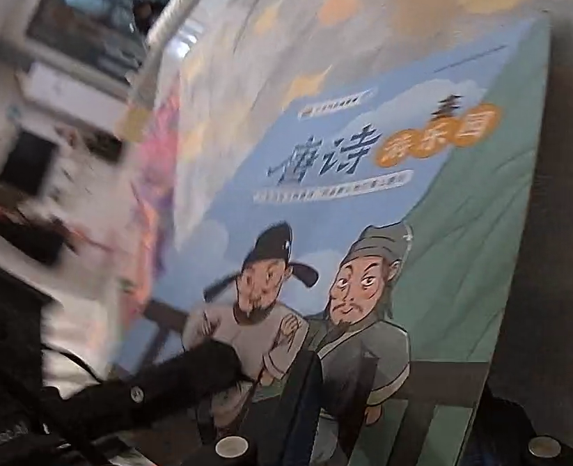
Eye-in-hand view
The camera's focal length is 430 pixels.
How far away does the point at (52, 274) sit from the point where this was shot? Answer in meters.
approximately 3.287 m
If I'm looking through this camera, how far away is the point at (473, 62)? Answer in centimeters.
approximately 15.0 cm
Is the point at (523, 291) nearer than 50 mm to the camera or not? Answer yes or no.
no
